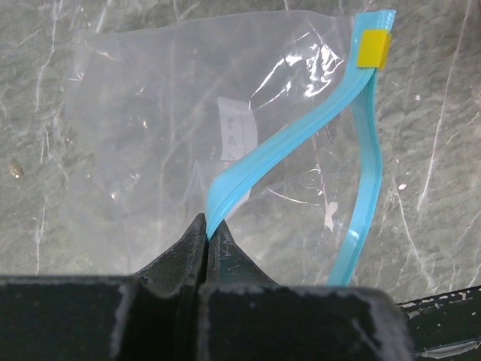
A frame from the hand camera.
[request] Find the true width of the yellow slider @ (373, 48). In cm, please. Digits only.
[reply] 1.1
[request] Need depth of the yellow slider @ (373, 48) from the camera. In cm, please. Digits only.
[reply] 12.4
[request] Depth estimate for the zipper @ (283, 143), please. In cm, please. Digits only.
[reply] 12.7
